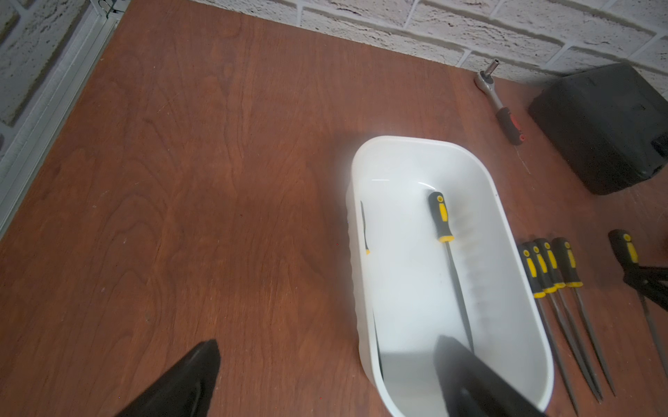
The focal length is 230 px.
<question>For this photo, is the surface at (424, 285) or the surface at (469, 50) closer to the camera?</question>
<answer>surface at (424, 285)</answer>
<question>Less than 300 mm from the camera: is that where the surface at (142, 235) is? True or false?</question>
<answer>true</answer>
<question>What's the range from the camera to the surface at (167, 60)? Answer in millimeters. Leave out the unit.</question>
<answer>316</answer>
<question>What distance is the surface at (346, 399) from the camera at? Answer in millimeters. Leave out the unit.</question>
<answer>215</answer>
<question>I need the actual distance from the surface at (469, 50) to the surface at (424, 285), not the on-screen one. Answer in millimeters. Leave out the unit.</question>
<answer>448</answer>
